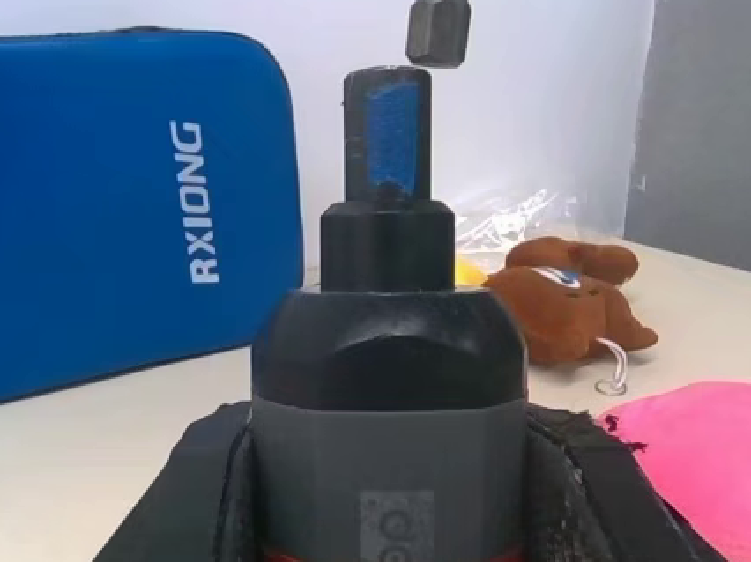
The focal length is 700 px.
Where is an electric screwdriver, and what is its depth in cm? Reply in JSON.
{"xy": [388, 406], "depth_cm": 7.3}
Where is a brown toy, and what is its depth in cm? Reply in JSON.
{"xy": [557, 286], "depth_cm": 42.3}
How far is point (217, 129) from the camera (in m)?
0.417
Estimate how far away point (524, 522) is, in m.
0.082
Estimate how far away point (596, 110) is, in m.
0.756
